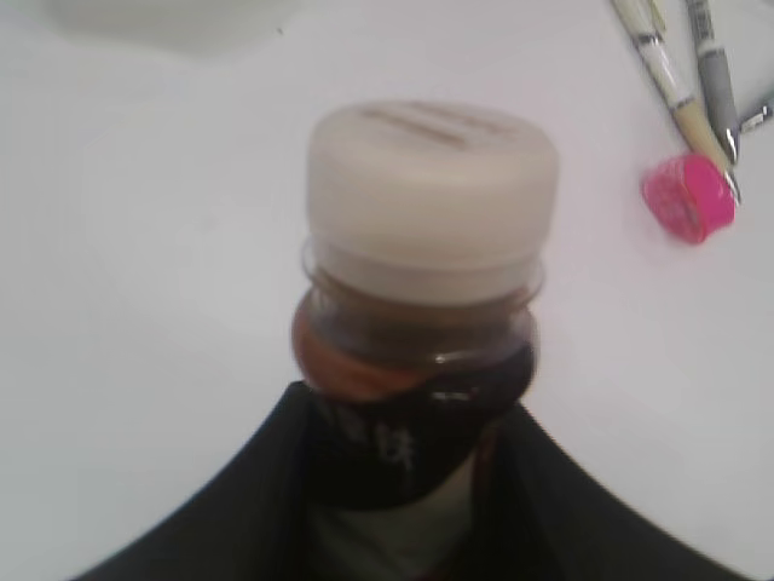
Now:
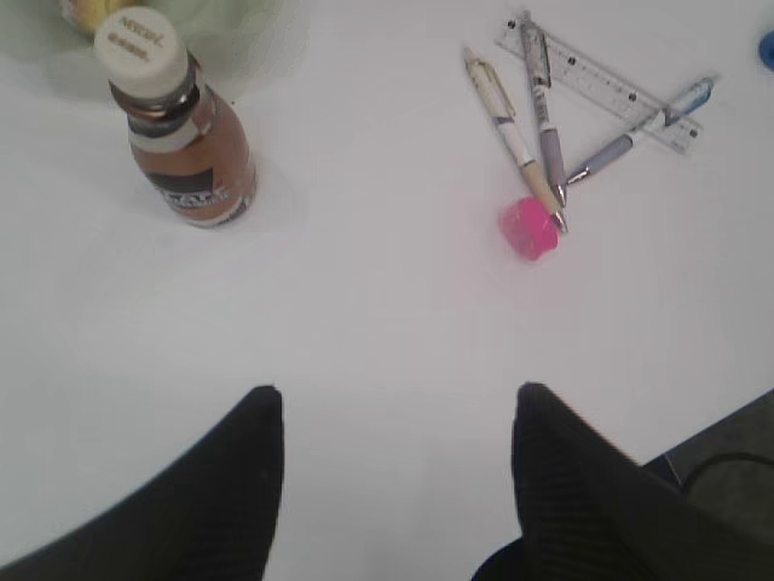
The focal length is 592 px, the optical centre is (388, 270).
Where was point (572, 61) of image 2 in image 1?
out of view
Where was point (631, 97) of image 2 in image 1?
out of view
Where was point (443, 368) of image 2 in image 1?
[563, 389]
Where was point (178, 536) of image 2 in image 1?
on the gripper
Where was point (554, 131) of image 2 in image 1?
[720, 53]
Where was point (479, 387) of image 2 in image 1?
[614, 415]
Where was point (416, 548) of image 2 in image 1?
out of view
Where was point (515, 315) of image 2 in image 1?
[664, 316]
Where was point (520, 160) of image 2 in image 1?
[672, 98]
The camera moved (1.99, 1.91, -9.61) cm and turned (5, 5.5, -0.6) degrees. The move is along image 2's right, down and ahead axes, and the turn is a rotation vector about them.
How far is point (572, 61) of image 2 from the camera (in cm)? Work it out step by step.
In image 1: out of view, so can't triangulate
Estimated depth ~ 42.9 cm
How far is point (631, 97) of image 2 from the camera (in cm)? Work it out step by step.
In image 1: out of view, so can't triangulate
Estimated depth ~ 42.8 cm
